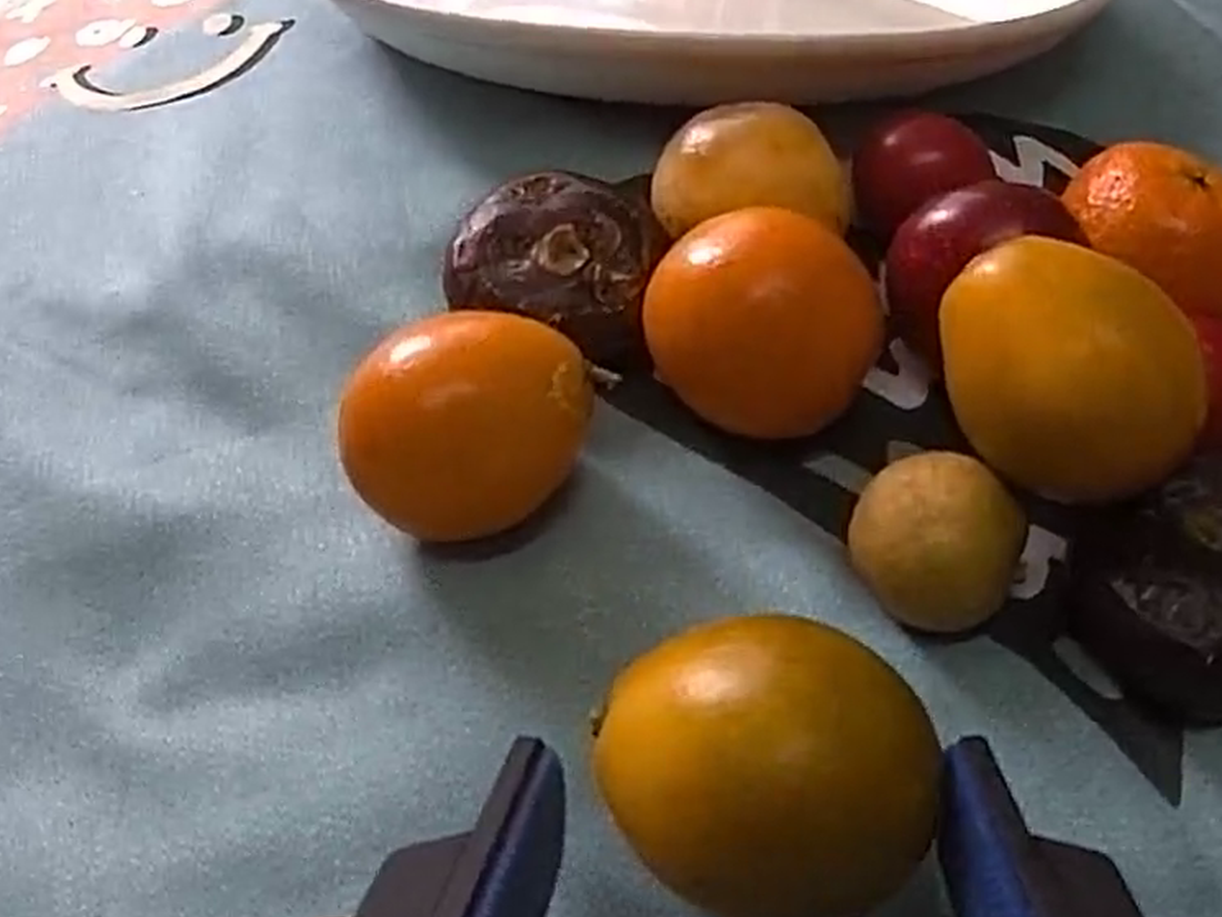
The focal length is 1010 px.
Q: If this picture were rotated 180 degrees, would the yellow fruit at x=766, y=761 end up to the right or left of the dark fruit at x=1204, y=591? Answer in JSON.
A: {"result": "right"}
Q: Pulling the dark fruit at x=1204, y=591 toward the side edge of the photo it's farthest from: right or left? Answer in JSON.
A: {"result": "left"}
Q: Counting pixel rows from the top of the image, which of the dark fruit at x=1204, y=591 or the yellow fruit at x=766, y=761 has the higher row index? Answer in JSON.
A: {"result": "the yellow fruit"}
Q: Sorting by position in the frame with the highest in the image listed first, which of the yellow fruit at x=766, y=761 or the dark fruit at x=1204, y=591 comes first? Answer in JSON.
A: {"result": "the dark fruit"}
